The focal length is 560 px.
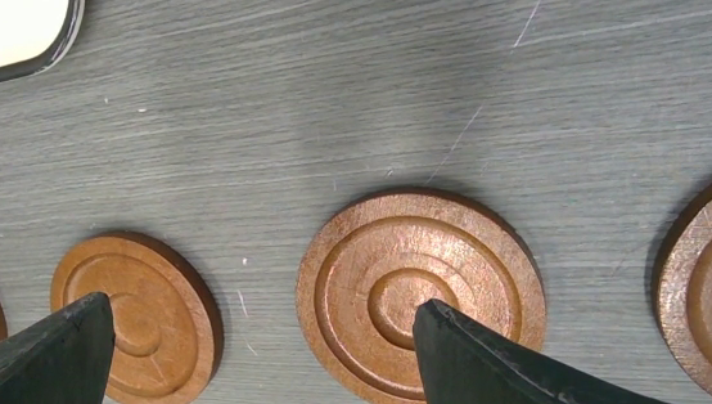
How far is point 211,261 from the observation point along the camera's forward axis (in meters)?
0.28

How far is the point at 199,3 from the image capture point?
0.813 ft

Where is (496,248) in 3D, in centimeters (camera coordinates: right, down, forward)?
(5.6, 1.9, 23.4)

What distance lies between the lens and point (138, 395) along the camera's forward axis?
30.8cm

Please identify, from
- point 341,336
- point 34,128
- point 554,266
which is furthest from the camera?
point 34,128

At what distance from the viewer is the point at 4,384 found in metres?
0.08

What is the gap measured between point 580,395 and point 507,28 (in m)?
0.17

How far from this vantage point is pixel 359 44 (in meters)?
0.24

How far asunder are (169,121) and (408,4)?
0.12 meters

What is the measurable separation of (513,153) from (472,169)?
17 millimetres

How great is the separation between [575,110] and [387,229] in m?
0.09

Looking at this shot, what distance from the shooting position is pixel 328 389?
287 mm

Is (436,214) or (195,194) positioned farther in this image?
(195,194)

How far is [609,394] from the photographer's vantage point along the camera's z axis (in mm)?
87

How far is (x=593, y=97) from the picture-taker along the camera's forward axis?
0.22 m

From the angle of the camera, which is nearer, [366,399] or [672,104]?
[672,104]

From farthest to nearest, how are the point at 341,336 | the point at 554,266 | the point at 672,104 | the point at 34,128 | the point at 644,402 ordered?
the point at 34,128 → the point at 341,336 → the point at 554,266 → the point at 672,104 → the point at 644,402

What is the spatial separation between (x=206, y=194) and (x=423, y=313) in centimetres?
16.1

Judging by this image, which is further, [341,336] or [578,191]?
[341,336]

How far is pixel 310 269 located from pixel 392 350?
0.05m

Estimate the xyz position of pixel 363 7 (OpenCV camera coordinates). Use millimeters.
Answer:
(2, -79, 233)

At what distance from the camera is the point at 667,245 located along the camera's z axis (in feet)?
0.75

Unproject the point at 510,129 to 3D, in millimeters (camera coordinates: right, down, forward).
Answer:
(60, -28, 234)
